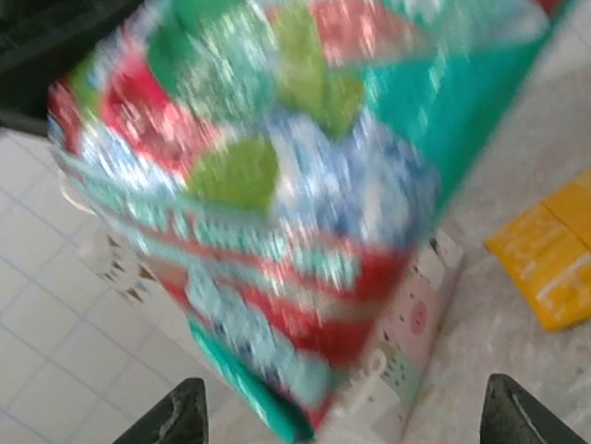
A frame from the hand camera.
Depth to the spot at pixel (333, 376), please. 12.0 centimeters
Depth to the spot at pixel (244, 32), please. 12.3 centimeters
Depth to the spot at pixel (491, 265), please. 50.0 centimeters
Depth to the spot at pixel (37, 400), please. 76.3 centimeters
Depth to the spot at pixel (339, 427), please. 43.9 centimeters
